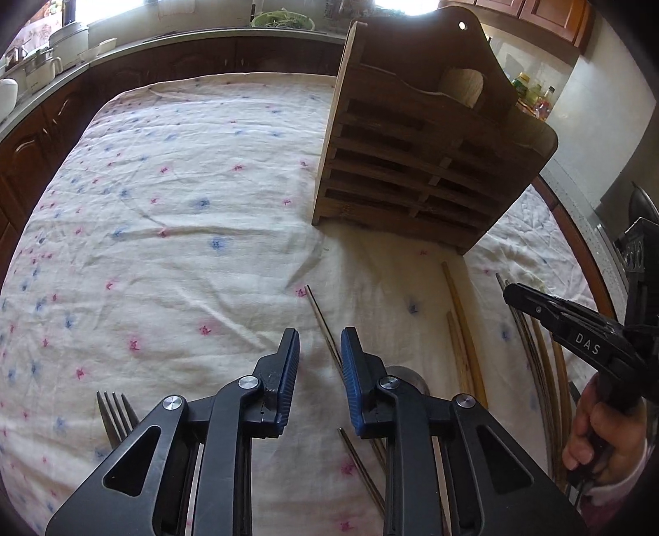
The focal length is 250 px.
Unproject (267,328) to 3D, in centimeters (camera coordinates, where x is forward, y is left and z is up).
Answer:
(13.6, 2.7, -3.2)

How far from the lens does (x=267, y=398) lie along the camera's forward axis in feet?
0.250

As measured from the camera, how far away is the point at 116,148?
19.9cm

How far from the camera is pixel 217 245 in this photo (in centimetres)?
15.8

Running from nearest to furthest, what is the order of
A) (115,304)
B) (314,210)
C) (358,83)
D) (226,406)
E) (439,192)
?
(226,406)
(358,83)
(115,304)
(439,192)
(314,210)

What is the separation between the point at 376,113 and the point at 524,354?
0.223 metres

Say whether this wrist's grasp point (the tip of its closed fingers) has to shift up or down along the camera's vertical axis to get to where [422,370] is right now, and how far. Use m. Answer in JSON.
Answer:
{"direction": "down", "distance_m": 0.027}

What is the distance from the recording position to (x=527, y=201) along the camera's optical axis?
31.2cm

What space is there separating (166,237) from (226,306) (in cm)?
6.9

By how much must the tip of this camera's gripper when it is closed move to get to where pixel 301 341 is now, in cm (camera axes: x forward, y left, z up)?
(0.6, 0.8, -0.4)

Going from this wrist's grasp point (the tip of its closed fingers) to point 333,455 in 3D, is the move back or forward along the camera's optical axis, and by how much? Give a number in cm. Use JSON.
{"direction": "back", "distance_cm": 2.5}

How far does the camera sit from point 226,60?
72.6 centimetres

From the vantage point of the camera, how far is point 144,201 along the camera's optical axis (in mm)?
166

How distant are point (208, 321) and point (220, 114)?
258 mm

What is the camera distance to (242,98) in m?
0.284

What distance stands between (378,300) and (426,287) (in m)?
0.043

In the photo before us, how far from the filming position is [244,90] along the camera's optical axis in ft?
0.961

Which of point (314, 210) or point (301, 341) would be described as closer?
point (301, 341)

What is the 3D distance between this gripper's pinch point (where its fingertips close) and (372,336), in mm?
37

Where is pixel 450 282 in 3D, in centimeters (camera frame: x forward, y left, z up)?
(18.0, -10.4, -0.9)

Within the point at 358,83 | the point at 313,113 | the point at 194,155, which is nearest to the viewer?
the point at 358,83

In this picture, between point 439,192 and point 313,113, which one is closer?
point 439,192

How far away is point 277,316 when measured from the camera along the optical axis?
0.141 m

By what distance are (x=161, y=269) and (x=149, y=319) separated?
1.35 inches

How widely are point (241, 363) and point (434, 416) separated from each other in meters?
0.096

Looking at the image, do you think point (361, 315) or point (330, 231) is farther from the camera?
point (330, 231)

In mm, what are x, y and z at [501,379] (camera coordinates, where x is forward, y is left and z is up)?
(143, -141, -83)
